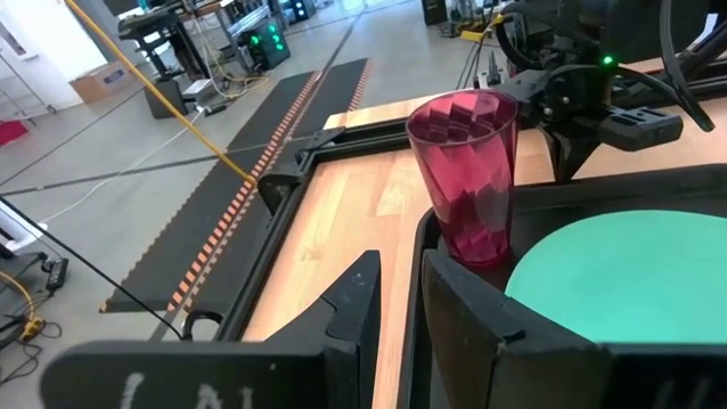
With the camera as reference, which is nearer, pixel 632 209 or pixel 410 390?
pixel 410 390

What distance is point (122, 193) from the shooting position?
2.832 meters

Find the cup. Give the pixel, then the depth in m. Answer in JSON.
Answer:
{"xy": [468, 171], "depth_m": 0.293}

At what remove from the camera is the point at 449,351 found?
0.080m

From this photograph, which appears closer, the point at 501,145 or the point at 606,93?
the point at 501,145

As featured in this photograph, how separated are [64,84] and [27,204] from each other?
299.0cm

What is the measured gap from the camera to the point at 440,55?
3206mm

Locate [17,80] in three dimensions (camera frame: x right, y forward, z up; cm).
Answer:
(-476.4, 509.4, 171.1)

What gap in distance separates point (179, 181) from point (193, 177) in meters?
0.105

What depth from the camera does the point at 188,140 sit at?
329.6 cm

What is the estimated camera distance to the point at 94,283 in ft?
6.702

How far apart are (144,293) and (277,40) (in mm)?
3480

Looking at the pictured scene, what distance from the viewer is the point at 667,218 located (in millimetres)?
322

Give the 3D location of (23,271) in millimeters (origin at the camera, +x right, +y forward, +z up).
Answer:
(-2110, 2276, -417)

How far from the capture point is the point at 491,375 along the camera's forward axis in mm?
59

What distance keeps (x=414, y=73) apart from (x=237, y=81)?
2.193 meters

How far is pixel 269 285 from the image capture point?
431 mm
